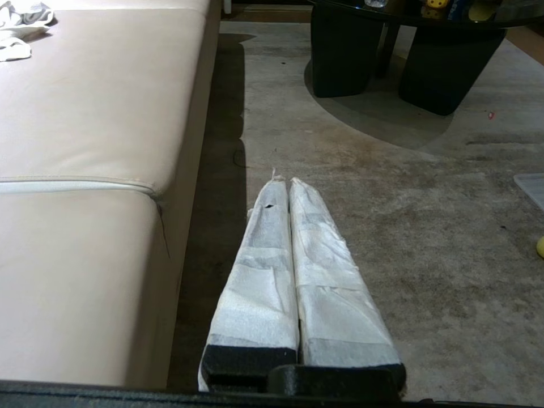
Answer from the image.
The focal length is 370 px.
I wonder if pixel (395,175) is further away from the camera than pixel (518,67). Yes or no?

No.

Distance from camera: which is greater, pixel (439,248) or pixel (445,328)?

Pixel (439,248).

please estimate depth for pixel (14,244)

About 38.1 cm.

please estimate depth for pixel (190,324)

About 79.0 cm.

